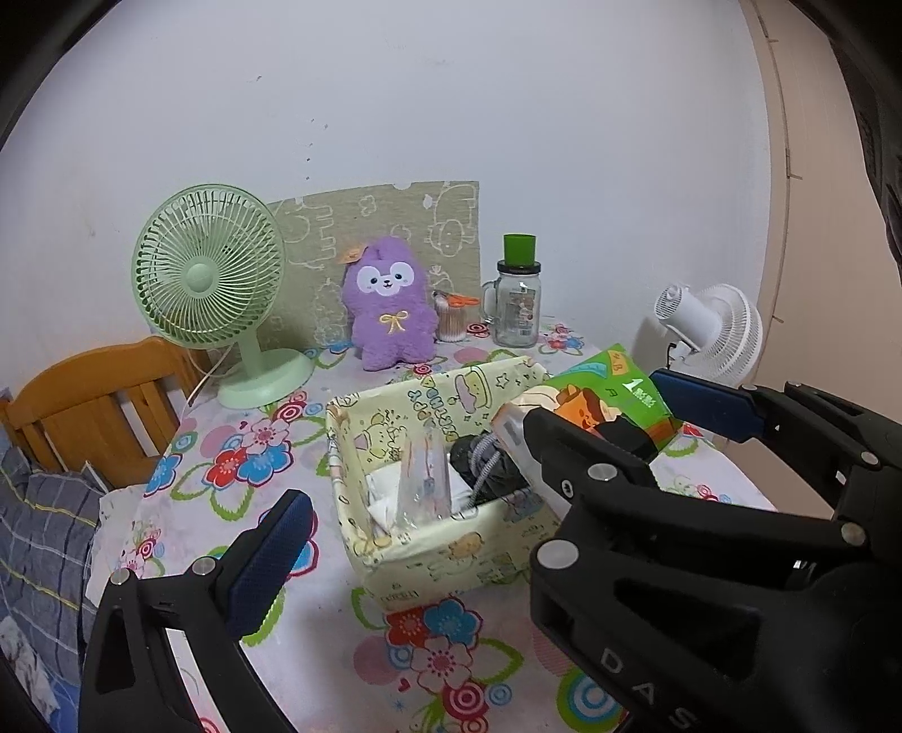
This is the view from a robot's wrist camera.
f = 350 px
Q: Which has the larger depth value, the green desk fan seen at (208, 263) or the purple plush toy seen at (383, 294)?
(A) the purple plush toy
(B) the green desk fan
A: A
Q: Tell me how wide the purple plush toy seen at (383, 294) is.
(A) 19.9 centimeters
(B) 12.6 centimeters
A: B
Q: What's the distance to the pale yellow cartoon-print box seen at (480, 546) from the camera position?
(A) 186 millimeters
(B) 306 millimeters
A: A
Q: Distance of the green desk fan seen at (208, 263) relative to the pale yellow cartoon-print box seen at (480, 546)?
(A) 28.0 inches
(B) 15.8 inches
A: B
